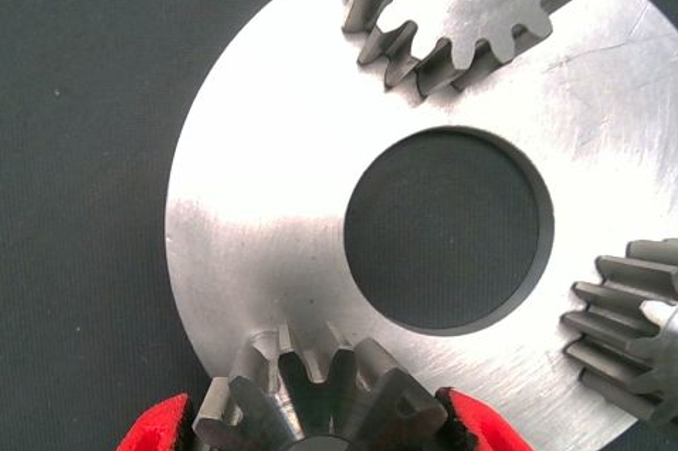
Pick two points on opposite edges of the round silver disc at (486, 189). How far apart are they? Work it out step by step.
Actual span ≈ 11.6 cm
Endpoints: (191, 109), (660, 237)
Apparent span = √((660 - 191)² + (237 - 109)²) = 486 px
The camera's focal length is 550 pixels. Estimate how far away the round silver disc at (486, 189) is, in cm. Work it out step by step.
Distance from the camera = focal length × actual span / apparent span = 550 × 11.6 / 486 = 13.1 cm
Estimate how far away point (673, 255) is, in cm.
11.7
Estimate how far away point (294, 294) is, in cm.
13.4
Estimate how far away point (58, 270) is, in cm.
14.0
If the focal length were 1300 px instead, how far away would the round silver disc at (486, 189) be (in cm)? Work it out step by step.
Distance from the camera = focal length × actual span / apparent span = 1300 × 11.6 / 486 = 31.0 cm
